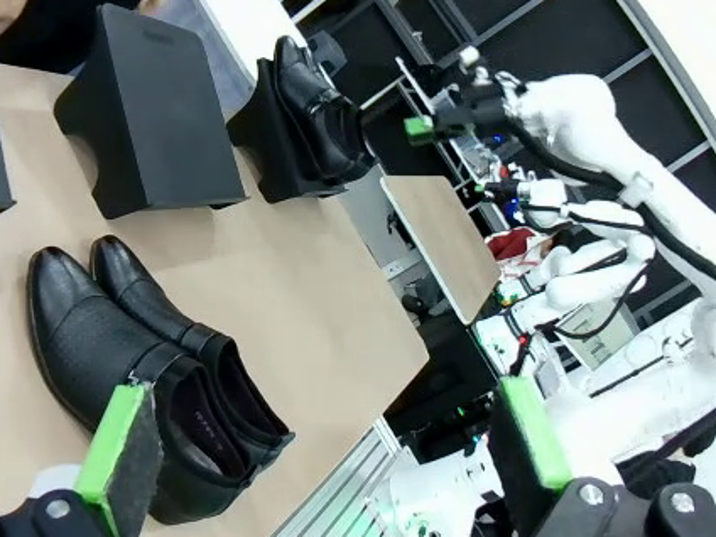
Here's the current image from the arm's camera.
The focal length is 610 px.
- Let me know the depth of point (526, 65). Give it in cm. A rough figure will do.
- 418 cm
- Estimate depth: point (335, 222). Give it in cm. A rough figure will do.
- 120 cm
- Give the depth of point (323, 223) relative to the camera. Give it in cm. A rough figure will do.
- 115 cm
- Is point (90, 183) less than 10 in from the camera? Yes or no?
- no
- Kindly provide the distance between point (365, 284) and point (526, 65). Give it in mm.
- 3580 mm
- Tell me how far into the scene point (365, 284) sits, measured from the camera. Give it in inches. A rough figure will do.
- 46 in
